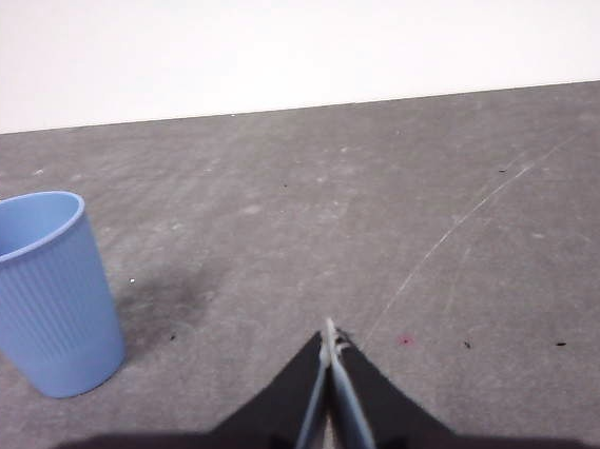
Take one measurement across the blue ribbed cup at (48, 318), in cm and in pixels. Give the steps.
Actual size ≈ 12.4 cm
Endpoints: (15, 197), (70, 396)
Size in pixels = √((70 − 15)² + (396 − 197)²) = 206 px
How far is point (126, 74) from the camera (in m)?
0.731
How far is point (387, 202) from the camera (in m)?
0.447
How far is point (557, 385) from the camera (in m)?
0.255
